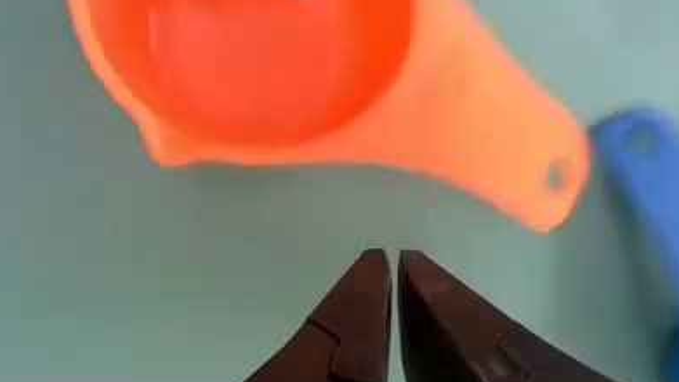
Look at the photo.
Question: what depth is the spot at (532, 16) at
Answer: 201 millimeters

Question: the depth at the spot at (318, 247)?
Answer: 183 millimeters

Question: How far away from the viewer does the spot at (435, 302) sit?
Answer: 80 millimeters

